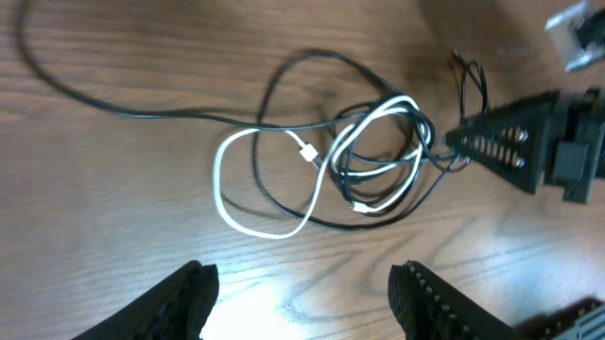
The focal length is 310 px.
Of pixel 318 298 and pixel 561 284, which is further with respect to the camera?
pixel 561 284

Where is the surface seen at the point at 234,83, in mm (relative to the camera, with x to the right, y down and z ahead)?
(-68, -85, 300)

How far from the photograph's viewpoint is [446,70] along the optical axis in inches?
15.79

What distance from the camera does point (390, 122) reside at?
36.9 centimetres

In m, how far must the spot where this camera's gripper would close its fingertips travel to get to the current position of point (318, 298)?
0.266

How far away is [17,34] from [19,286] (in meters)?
0.197

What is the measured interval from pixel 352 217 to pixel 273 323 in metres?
0.141

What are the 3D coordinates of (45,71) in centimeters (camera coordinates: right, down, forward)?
(-20.7, -7.9, 24.3)

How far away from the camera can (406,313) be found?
93mm

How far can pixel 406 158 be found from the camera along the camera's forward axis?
1.218 feet

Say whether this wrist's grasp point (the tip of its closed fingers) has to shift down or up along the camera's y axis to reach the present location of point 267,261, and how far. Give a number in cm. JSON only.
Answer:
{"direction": "down", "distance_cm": 5.9}

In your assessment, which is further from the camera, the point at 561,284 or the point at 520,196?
the point at 561,284

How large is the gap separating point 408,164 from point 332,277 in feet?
0.529

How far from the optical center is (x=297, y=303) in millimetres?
329

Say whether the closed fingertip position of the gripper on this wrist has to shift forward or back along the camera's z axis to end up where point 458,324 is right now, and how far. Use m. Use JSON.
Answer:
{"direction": "back", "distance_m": 0.030}

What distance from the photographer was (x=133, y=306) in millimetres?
66

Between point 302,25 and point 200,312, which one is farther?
point 302,25

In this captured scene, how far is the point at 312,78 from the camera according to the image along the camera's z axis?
0.330 m

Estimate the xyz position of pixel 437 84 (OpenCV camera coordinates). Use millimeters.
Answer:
(171, -111, 395)

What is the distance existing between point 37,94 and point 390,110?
322 millimetres

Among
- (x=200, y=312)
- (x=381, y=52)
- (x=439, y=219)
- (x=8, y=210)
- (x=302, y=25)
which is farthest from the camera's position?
(x=439, y=219)

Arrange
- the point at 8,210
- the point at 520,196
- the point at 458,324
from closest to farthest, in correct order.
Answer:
1. the point at 458,324
2. the point at 8,210
3. the point at 520,196

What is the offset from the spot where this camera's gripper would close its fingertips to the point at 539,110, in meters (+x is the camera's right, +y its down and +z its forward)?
(0.162, -0.075, 0.114)

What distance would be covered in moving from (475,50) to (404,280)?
43.1 cm

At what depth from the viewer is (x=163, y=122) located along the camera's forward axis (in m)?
0.276

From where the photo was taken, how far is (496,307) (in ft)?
1.463

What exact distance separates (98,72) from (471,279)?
499mm
